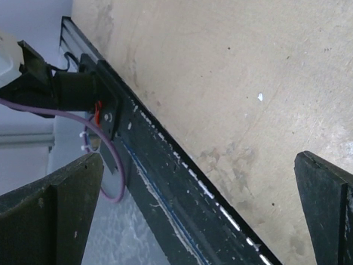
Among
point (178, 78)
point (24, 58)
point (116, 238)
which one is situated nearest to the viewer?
point (178, 78)

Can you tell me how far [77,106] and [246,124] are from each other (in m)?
0.33

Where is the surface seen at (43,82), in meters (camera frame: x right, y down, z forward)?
(-0.183, -0.069, 0.461)

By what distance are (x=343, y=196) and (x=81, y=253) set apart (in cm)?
9.8

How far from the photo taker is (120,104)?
1.528 ft

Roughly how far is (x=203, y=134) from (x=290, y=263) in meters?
0.14

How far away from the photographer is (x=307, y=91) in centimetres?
20.6

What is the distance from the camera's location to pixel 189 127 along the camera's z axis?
328 millimetres

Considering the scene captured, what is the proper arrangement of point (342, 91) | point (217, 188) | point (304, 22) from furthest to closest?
point (217, 188), point (304, 22), point (342, 91)

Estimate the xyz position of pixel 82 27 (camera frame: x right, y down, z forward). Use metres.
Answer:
(-0.180, -0.202, 0.635)

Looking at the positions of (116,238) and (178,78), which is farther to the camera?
(116,238)

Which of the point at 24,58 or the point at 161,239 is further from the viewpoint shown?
the point at 24,58

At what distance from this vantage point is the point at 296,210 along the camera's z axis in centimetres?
21.9

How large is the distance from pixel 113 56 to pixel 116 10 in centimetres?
6.8

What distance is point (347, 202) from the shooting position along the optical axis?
94 mm

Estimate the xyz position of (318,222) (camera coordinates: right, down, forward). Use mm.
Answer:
(53, 34, 119)

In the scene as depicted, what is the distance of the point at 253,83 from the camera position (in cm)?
24.8

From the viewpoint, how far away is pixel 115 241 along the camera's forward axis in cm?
49.7

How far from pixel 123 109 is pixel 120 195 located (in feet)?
0.40

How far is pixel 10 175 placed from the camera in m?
0.87

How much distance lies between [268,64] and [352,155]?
89mm

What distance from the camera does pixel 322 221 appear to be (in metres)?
0.11
